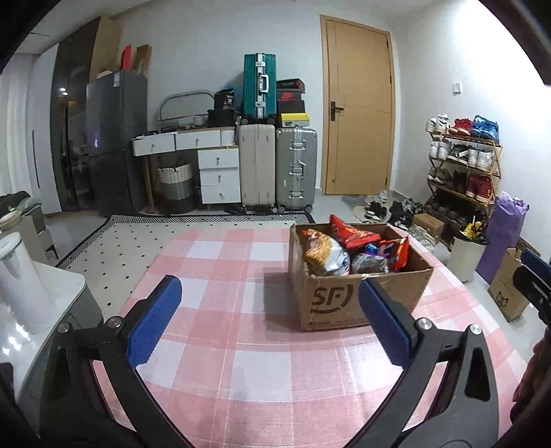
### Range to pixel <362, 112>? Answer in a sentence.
Pixel <362, 112> appears at a camera distance of 2.06 metres.

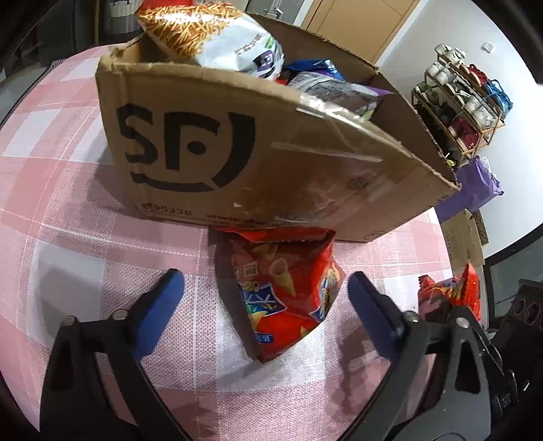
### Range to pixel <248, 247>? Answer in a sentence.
Pixel <248, 247> appears at a camera distance of 0.11 metres.

